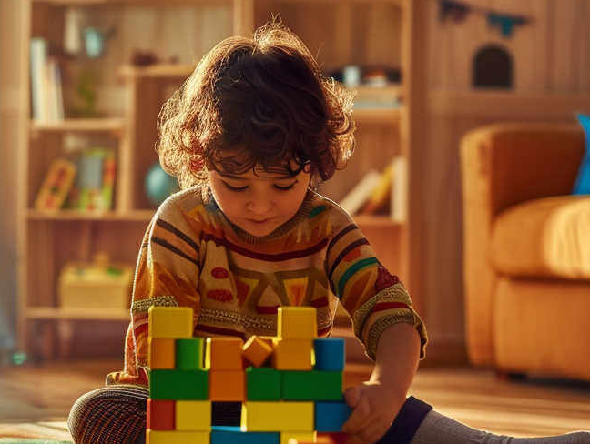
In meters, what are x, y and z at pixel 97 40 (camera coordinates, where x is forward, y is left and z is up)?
(3.67, 0.63, 0.58)

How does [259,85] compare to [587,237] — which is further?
[587,237]

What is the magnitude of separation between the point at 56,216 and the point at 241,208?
220cm

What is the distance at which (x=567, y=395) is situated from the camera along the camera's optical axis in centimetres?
255

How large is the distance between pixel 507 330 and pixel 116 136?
1.48 meters

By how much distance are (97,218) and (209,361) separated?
8.35ft

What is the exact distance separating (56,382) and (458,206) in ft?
4.78

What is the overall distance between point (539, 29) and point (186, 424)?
2.76 metres

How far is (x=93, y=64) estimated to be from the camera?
3.75 m

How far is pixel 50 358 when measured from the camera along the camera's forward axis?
11.4ft

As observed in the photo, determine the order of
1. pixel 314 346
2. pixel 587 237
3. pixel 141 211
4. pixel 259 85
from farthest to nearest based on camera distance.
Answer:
pixel 141 211, pixel 587 237, pixel 259 85, pixel 314 346

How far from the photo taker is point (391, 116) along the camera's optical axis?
3499 mm

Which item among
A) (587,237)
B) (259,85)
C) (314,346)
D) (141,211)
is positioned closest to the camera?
(314,346)

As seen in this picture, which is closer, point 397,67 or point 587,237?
point 587,237

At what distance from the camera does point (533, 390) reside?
104 inches

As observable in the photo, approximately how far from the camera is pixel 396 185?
11.0 feet

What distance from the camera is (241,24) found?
3378 mm

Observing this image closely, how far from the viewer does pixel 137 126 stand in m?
3.46

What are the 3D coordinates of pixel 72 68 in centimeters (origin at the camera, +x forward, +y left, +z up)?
(366, 71, 49)

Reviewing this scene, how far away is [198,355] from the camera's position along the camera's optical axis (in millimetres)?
1081

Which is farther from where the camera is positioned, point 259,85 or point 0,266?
point 0,266

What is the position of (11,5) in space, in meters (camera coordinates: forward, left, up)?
(3.77, 0.93, 0.71)

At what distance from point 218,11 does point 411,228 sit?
98cm
